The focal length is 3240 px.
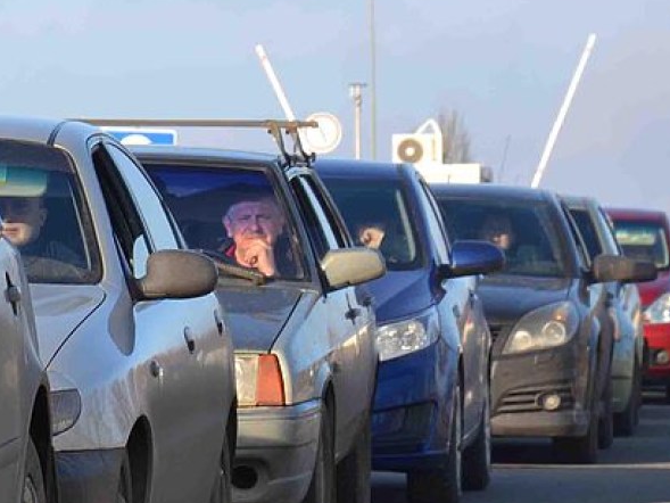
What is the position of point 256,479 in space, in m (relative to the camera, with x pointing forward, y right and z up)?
(12.03, -0.29, -0.85)

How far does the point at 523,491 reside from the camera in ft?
57.6

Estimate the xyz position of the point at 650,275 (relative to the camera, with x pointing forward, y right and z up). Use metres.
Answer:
(22.78, 2.22, -0.17)

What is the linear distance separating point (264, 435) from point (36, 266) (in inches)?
103

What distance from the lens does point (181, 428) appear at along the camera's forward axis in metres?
9.82

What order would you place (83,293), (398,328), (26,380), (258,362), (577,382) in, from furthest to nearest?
(577,382)
(398,328)
(258,362)
(83,293)
(26,380)

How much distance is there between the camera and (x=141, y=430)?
30.5 ft

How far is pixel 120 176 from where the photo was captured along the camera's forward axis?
10.2 m

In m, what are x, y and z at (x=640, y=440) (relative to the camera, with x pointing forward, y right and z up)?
(24.10, 2.28, -1.41)

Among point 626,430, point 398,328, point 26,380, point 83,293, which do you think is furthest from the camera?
point 626,430

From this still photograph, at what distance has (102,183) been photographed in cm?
1009

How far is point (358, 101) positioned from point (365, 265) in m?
26.6

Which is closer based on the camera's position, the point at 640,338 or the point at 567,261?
the point at 567,261

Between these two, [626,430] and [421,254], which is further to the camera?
[626,430]

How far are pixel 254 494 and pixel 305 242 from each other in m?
1.75

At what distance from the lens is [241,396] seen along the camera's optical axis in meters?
12.1

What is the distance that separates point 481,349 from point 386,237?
1149mm

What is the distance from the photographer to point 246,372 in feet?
39.9

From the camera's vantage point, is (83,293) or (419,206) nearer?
(83,293)

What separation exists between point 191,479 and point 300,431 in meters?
2.05

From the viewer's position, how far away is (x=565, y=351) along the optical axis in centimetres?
1974

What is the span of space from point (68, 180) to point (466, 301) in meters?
7.51

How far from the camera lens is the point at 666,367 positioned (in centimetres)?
3100
